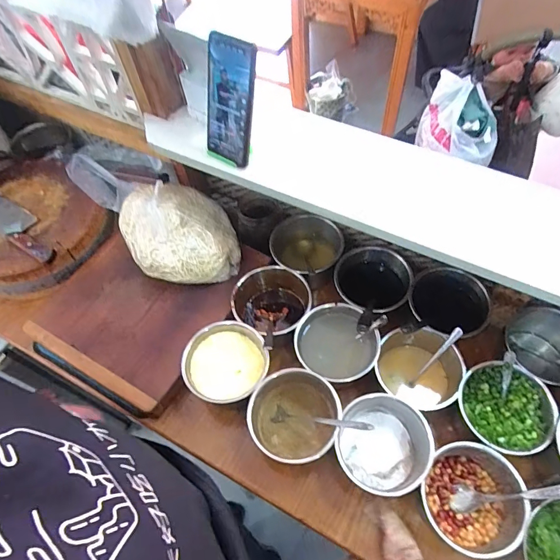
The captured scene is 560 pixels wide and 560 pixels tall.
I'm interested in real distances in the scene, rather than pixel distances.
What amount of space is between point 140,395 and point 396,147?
1.854 ft

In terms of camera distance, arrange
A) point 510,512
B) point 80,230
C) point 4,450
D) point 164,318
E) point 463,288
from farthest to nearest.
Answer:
point 80,230 > point 164,318 > point 463,288 > point 510,512 > point 4,450

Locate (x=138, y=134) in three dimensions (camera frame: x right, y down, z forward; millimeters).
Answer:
(-271, -279, 801)

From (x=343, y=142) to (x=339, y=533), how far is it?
0.601 m

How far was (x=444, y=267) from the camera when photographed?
690 millimetres

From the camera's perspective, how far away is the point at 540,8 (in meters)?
1.133

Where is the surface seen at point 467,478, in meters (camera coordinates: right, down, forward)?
(0.274, 0.291, 0.556)

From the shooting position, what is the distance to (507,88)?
3.929 ft

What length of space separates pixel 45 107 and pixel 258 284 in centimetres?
57.9

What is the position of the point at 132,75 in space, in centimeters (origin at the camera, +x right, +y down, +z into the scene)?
(-23.7, -32.8, 67.7)

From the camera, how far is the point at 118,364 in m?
0.653

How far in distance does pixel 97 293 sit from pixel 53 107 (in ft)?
1.318

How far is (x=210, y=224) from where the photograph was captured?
723 millimetres

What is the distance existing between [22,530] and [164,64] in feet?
2.139

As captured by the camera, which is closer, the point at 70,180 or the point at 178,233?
the point at 178,233

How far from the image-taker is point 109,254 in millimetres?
775

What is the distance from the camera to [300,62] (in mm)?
2351

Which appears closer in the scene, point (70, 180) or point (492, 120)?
point (70, 180)

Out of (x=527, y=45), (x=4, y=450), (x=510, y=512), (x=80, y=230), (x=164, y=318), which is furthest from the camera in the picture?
(x=527, y=45)

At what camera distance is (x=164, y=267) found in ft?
2.288

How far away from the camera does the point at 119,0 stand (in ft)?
1.695

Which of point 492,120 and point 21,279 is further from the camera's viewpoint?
point 492,120

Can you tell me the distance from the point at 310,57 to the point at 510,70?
1527 millimetres
